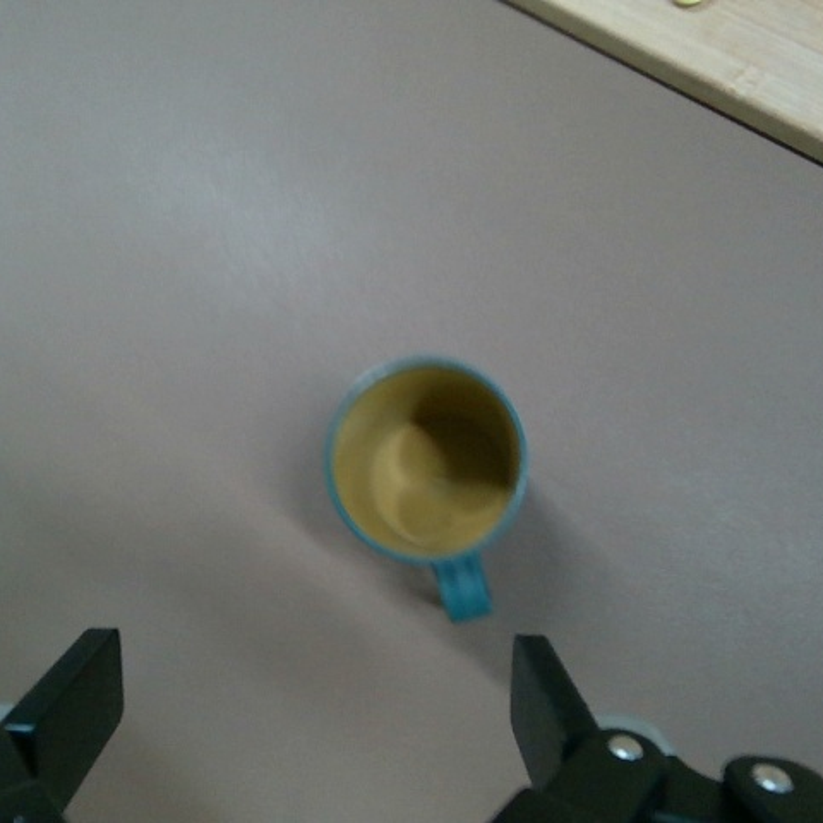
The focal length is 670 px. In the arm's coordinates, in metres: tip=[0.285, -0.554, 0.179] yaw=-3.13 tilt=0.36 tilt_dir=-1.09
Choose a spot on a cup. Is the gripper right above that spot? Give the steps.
Cup: at (426, 455)
Spot straight below the gripper: (403, 618)
Offset right in the picture ≈ 0.015 m
Offset up in the picture ≈ 0.084 m
Picture right, in the arm's axes = (cos(yaw), sin(yaw)) = (cos(-3.13), sin(-3.13)) = (-1.000, -0.012)
Picture up, in the arm's axes = (-sin(yaw), cos(yaw)) = (0.012, -1.000)
Move = offset right * picture right + offset up * picture up = 0.015 * (-1.000, -0.012) + 0.084 * (0.012, -1.000) = (-0.014, -0.084) m
Goal = tip + move = (0.285, -0.554) + (-0.014, -0.084) = (0.271, -0.638) m
Distance to move = sqrt((-0.014)^2 + (-0.084)^2) = 0.085 m
Lined up (within 0.02 m)? 0.085 >= 0.02, so no
